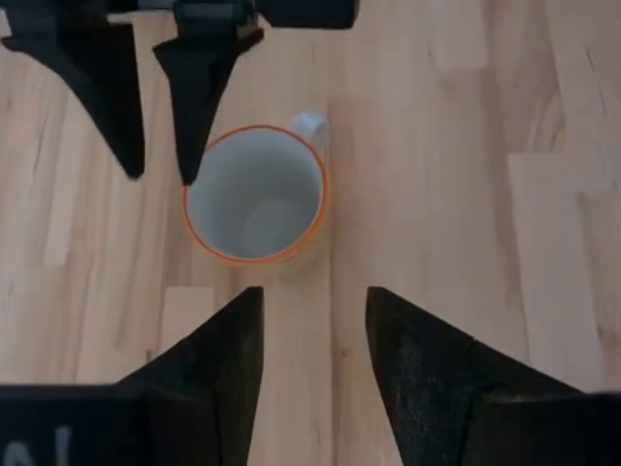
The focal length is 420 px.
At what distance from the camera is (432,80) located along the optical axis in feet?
1.188

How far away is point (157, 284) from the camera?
0.338 m

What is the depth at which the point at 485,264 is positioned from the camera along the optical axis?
1.047 ft

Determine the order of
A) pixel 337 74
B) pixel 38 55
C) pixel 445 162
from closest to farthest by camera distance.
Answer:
pixel 38 55 < pixel 445 162 < pixel 337 74

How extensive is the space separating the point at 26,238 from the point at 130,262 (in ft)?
0.350

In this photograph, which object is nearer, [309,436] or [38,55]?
[38,55]

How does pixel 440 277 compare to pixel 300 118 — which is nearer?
pixel 440 277

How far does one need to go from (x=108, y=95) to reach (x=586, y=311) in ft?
1.091

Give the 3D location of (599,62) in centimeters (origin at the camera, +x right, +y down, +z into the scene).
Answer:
(23.3, -13.7, 35.2)

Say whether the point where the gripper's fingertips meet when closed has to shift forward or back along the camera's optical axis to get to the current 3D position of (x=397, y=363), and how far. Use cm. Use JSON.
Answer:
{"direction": "back", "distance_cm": 2.4}

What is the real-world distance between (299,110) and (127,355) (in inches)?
9.84

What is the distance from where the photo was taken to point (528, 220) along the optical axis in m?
0.325

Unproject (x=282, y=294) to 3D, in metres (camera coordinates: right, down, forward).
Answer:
(-0.022, 0.048, 0.327)

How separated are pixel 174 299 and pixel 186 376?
11.43 inches

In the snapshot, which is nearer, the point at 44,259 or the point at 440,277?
the point at 440,277

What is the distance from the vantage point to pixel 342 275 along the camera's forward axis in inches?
12.87

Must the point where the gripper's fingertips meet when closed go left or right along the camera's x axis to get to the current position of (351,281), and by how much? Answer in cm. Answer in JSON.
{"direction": "right", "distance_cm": 2.8}

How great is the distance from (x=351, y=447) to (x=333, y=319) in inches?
3.54

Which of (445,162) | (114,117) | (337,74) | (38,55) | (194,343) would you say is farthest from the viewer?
(337,74)

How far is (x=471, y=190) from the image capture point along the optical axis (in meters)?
0.335

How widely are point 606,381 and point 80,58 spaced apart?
36.4cm

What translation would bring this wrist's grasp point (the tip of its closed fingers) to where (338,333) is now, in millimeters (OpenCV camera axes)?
(17, 55, 206)

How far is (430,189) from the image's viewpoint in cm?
33.8

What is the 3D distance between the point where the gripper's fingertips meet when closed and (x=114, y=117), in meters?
0.146

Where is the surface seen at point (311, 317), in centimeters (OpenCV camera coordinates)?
(0.0, 6.5, 32.0)

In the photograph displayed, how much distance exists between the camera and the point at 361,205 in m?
0.340

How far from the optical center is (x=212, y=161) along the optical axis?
0.256 meters
